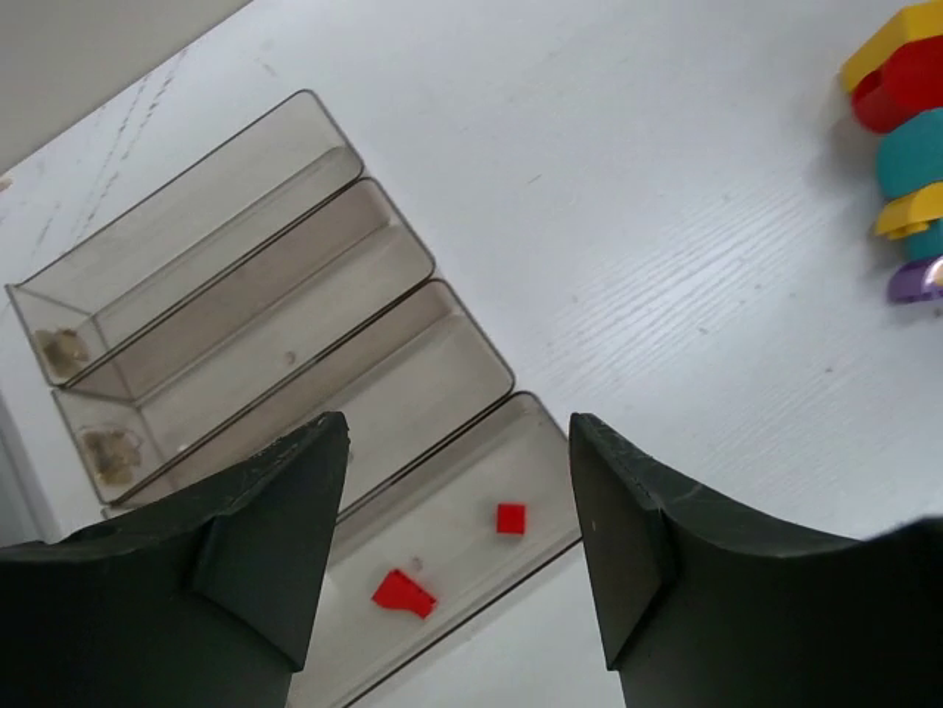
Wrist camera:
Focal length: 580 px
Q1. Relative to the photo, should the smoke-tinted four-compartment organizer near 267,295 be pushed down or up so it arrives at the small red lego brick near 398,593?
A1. Down.

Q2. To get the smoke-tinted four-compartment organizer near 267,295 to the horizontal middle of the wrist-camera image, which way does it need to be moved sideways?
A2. Right.

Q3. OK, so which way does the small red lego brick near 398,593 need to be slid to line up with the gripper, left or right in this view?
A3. Right.

